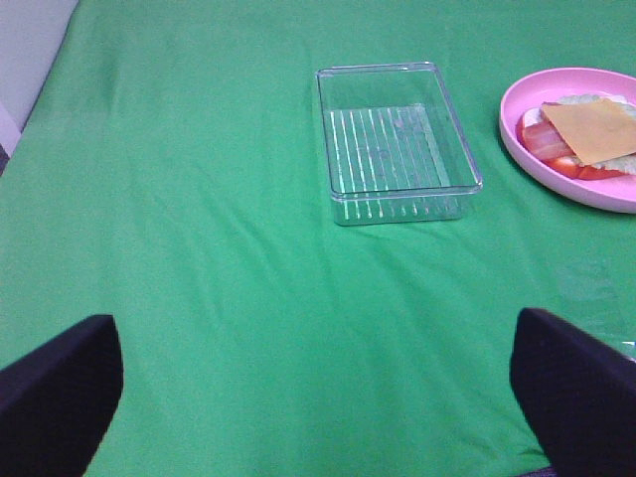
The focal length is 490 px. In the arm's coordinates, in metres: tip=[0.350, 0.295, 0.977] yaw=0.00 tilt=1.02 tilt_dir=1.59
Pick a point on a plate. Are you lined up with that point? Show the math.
Plate: at (608, 194)
Spot straight below the gripper: below the picture
Error right in the picture ≈ 0.264 m
Error up in the picture ≈ 0.242 m
Picture right, in the arm's axes = (cos(yaw), sin(yaw)) = (cos(0.00), sin(0.00)) = (1.000, 0.000)
Picture up, in the arm's axes = (-sin(yaw), cos(yaw)) = (0.000, 1.000)
Move = error right × picture right + error up × picture up = 0.264 × (1.000, 0.000) + 0.242 × (0.000, 1.000) = (0.264, 0.242) m
New position = tip + move = (0.350, 0.295) + (0.264, 0.242) = (0.614, 0.537) m
Length of the move = √(0.264² + 0.242²) = 0.358 m
Lined up (within 0.02 m)? 0.358 ≥ 0.02, so no
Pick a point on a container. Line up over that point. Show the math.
Container: at (400, 161)
Spot straight below the gripper: below the picture
Error right in the picture ≈ 0.088 m
Error up in the picture ≈ 0.310 m
Picture right, in the arm's axes = (cos(yaw), sin(yaw)) = (cos(0.00), sin(0.00)) = (1.000, 0.000)
Picture up, in the arm's axes = (-sin(yaw), cos(yaw)) = (0.000, 1.000)
Move = error right × picture right + error up × picture up = 0.088 × (1.000, 0.000) + 0.310 × (0.000, 1.000) = (0.088, 0.310) m
New position = tip + move = (0.350, 0.295) + (0.088, 0.310) = (0.438, 0.605) m
Length of the move = √(0.088² + 0.310²) = 0.322 m
Already lined up (within 0.02 m)? 0.322 ≥ 0.02, so no
